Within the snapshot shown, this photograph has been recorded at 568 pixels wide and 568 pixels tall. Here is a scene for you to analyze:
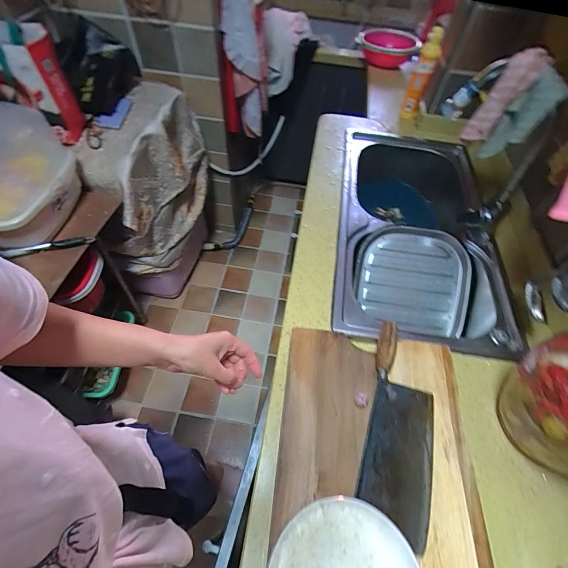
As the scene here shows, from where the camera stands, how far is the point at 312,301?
0.676m

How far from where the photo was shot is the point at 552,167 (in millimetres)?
627

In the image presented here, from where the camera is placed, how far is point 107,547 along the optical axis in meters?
0.252

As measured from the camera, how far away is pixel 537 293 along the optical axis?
0.560 meters

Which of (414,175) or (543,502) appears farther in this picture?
(414,175)

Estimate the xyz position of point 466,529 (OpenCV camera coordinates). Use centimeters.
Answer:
(25.7, 34.6, 44.5)

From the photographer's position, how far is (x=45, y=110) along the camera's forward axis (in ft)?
3.082

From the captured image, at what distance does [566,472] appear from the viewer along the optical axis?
1.503 feet

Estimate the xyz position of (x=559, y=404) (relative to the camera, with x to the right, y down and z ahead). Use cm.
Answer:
(36.2, 15.9, 41.6)

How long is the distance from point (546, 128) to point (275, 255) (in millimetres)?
1371

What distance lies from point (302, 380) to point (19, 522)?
0.401 meters

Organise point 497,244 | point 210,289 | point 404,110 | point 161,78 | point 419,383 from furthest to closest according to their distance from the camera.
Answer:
point 210,289
point 161,78
point 404,110
point 497,244
point 419,383

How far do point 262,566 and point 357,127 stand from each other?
1.101 metres

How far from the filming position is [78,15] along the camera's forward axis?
3.957 feet

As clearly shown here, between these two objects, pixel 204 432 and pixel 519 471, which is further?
pixel 204 432

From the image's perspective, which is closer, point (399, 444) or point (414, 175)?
point (399, 444)

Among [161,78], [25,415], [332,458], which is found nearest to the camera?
[25,415]

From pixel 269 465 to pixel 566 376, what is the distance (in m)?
0.433

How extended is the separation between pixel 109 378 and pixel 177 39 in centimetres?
133.5

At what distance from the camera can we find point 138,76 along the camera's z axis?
51.22 inches

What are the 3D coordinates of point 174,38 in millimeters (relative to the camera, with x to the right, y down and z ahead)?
(-421, -946, 1217)

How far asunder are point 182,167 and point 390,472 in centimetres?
118.6

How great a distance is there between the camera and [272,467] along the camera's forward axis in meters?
0.492
